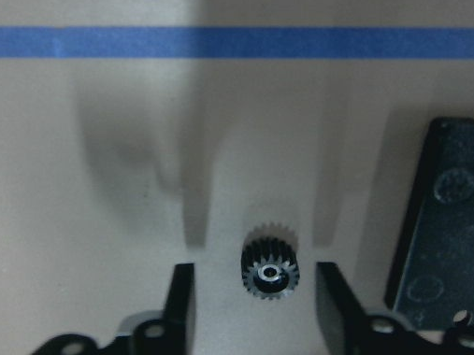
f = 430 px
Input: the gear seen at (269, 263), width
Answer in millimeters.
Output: Somewhere near 22 mm.
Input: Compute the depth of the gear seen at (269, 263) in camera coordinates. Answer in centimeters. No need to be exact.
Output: Somewhere near 16 cm.
